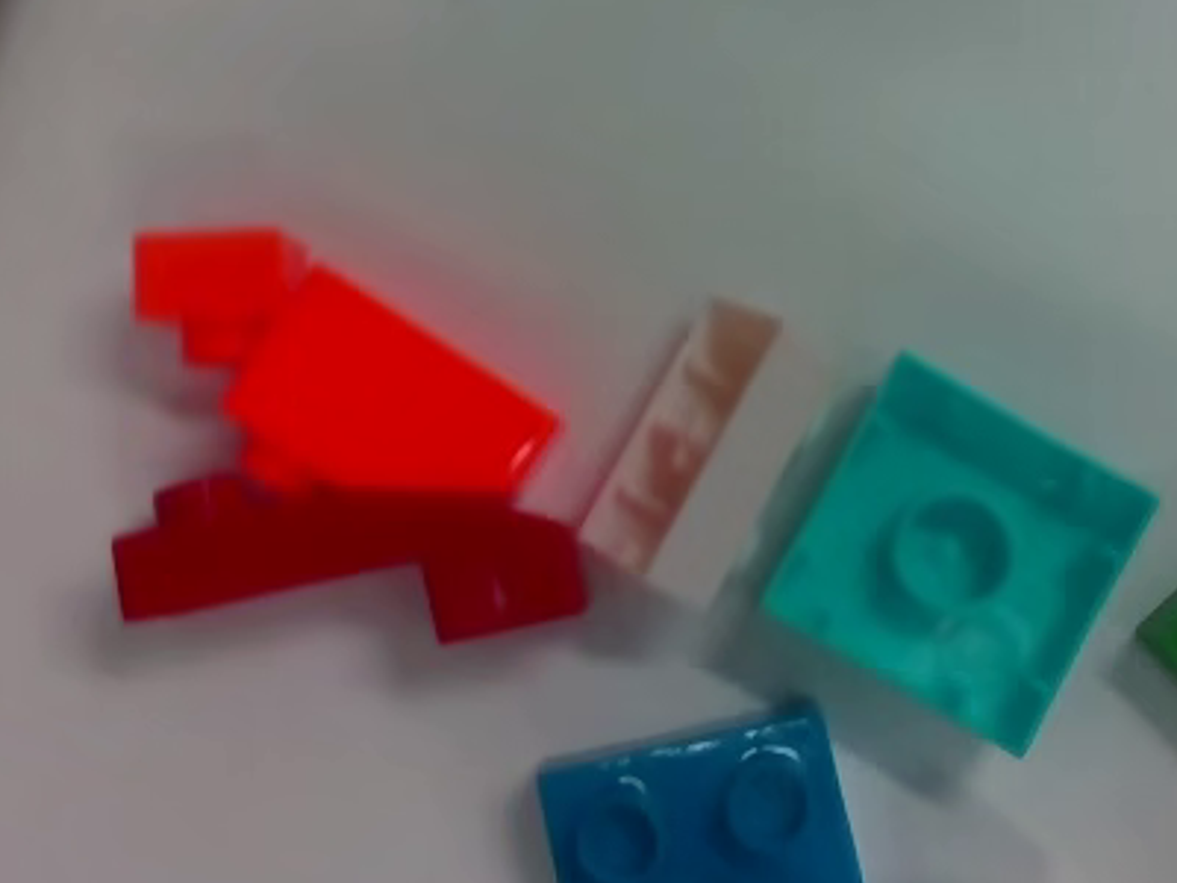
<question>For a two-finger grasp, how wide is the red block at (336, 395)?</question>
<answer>1.9 cm</answer>
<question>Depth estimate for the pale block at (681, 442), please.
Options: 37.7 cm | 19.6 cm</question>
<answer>19.6 cm</answer>
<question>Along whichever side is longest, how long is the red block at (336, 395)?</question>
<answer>2.9 cm</answer>
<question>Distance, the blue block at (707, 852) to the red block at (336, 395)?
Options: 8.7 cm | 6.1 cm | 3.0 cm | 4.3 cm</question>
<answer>6.1 cm</answer>
